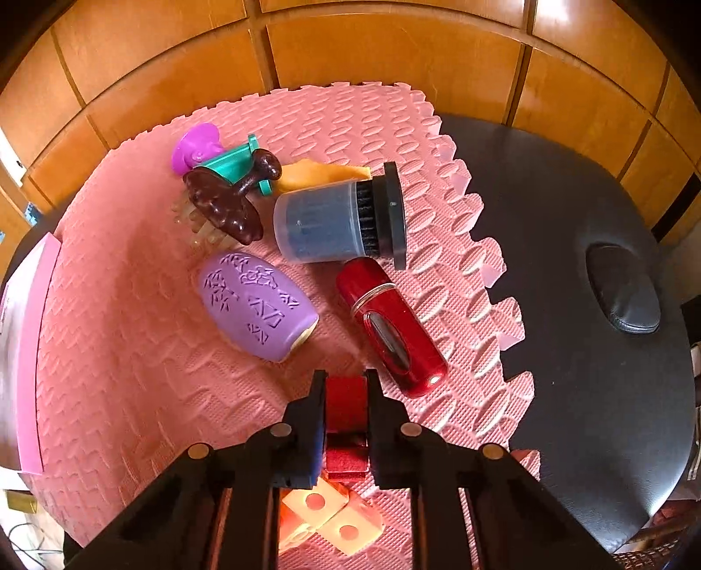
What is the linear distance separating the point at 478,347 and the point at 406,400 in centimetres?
4.9

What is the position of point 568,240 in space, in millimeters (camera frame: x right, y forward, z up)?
(204, 178, 59)

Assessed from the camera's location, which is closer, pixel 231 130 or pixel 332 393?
pixel 332 393

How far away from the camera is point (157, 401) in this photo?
126mm

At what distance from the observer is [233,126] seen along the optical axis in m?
0.25

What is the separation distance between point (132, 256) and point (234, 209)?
132 mm

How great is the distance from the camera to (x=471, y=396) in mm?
120

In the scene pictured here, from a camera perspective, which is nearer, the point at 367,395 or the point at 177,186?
the point at 367,395

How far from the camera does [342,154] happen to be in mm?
207

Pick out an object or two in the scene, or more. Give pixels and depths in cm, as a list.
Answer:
- purple oval case (256, 307): 11.8 cm
- black padded table (569, 262): 16.4 cm
- red cylinder (394, 324): 11.6 cm
- pink foam mat (131, 350): 14.1 cm
- orange block (324, 513): 8.3 cm
- grey capped brush (337, 221): 12.1 cm

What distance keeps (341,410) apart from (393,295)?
56 millimetres

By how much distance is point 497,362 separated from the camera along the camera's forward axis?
12.7 centimetres

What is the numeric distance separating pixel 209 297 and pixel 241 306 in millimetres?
22

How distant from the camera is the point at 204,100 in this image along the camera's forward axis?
0.30m

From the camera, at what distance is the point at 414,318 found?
11.8 centimetres

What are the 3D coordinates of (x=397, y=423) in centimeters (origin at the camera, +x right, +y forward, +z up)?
(1.8, 8.3, -3.9)

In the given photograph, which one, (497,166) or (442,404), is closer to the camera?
(442,404)

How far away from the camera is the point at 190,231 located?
180mm
